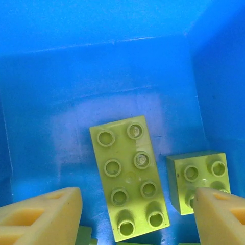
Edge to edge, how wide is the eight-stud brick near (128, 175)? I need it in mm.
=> Approximately 31 mm.
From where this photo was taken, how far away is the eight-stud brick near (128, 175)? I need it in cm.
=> Approximately 10.9 cm.
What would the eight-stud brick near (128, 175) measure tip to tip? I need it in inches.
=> Approximately 2.5 in.
